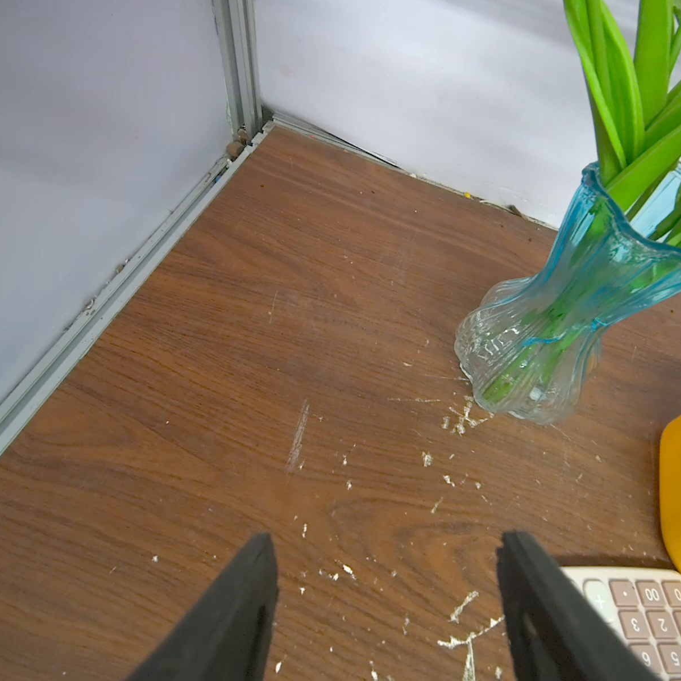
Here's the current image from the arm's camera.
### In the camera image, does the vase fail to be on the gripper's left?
yes

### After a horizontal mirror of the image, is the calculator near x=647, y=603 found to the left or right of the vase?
left

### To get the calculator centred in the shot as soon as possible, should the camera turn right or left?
right

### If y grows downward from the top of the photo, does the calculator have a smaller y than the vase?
no

